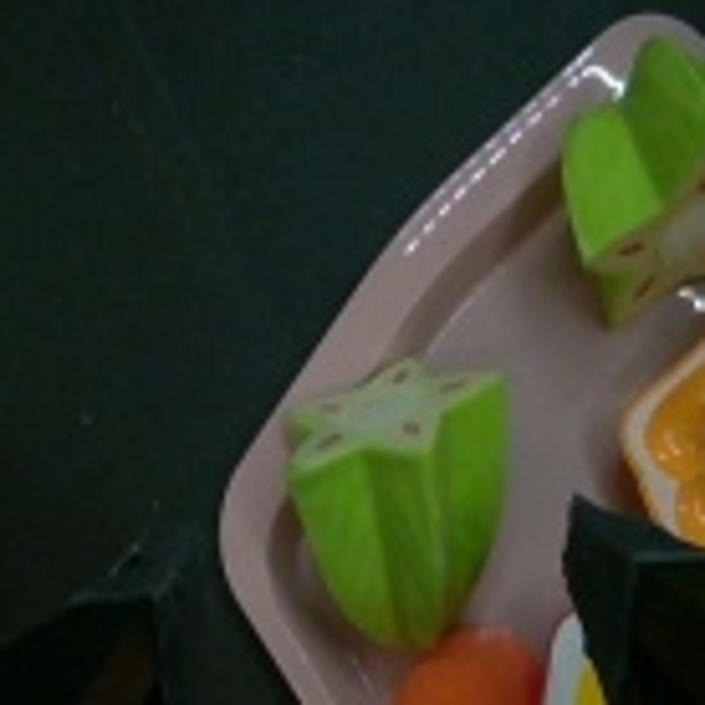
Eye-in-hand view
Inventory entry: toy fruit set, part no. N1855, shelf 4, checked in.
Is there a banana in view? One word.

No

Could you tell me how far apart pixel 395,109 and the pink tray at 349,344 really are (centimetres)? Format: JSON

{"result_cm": 5.0}

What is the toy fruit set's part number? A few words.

N1855

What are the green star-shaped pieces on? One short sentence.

The green star-shaped pieces are on a pale pink tray.

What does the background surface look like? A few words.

A plain, dark surface

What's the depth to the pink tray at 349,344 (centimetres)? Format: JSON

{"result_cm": 19.3}

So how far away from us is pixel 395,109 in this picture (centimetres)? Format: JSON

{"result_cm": 21.1}

